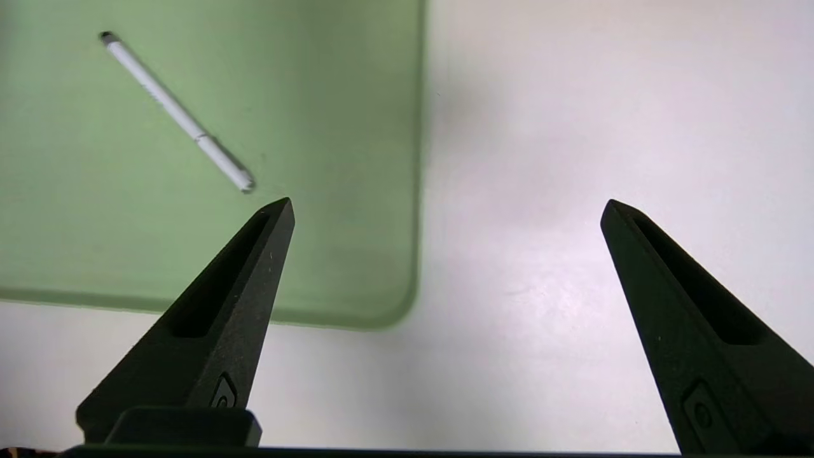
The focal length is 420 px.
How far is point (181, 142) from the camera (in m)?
0.28
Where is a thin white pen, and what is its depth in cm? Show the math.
Location: (238, 175)
Opposite edges: (101, 33), (251, 189)
Span in pixels = √((251 - 101)² + (189 - 33)²) = 216 px
True span ≈ 14.0 cm
Depth = focal length × true span / span in pixels = 420 × 14.0 / 216 = 27.2 cm
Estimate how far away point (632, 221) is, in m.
0.11
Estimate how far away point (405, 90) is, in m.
0.26
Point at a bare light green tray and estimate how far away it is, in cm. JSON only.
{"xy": [292, 72], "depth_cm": 26.5}
